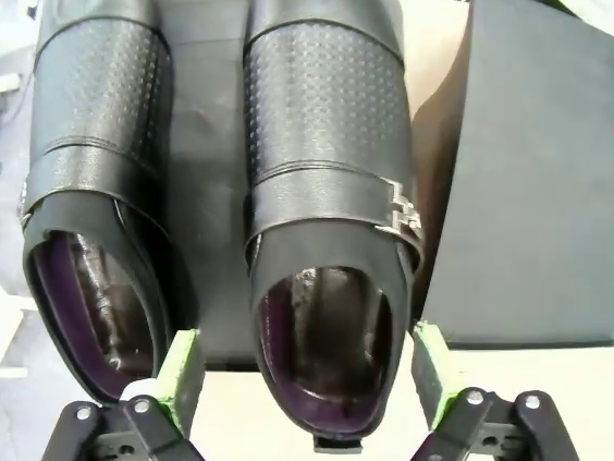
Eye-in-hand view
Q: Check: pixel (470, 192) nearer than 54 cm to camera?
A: Yes.
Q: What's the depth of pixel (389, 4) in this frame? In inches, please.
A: Roughly 7.8 in.
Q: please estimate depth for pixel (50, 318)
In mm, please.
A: Roughly 173 mm.
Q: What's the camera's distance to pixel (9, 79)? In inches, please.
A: Roughly 46.4 in.
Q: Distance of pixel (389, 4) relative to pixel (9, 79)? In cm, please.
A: Roughly 166.2 cm.
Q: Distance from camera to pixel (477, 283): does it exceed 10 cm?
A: Yes.
